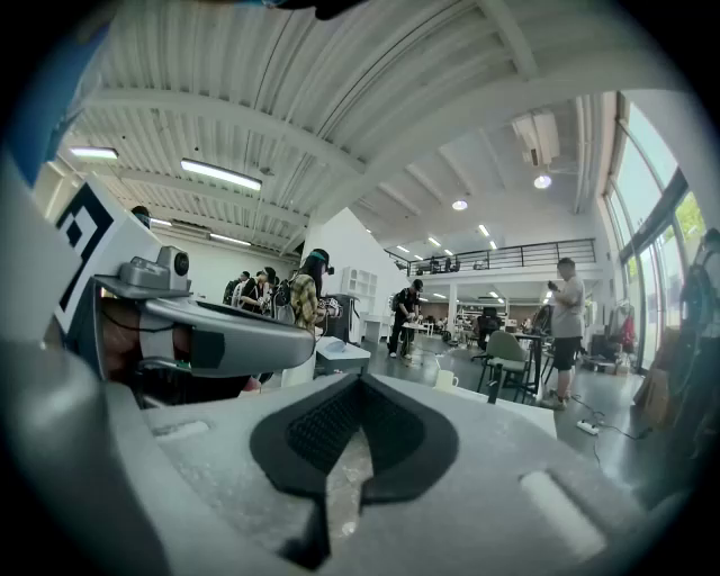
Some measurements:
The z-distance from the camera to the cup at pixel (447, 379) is 31.8in.
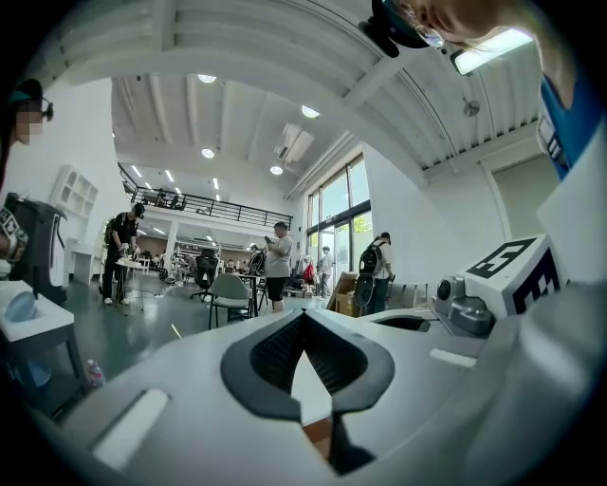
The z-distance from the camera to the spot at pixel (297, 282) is 206.6in.
